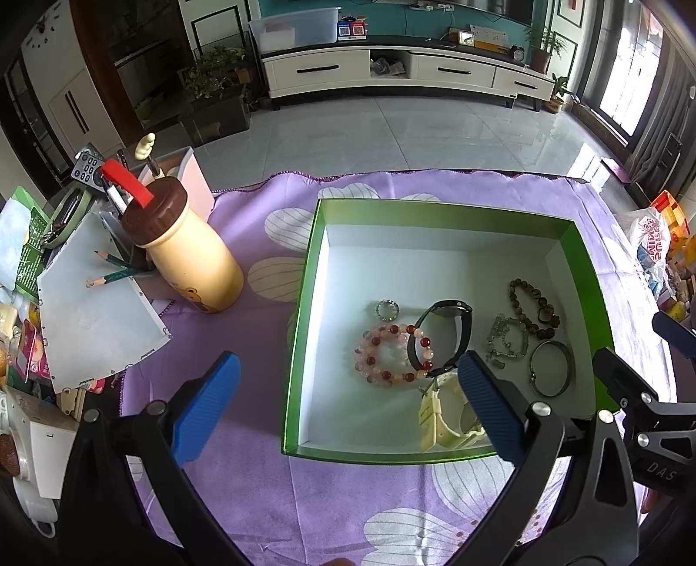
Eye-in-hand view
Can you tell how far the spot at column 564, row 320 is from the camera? 222 millimeters.
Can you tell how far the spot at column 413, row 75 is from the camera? 1235 millimeters.
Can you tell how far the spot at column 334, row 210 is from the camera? 240 millimeters.
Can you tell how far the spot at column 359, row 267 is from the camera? 275 millimeters.
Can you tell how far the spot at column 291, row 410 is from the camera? 152 millimeters.
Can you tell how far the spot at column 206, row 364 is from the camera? 231 millimeters.
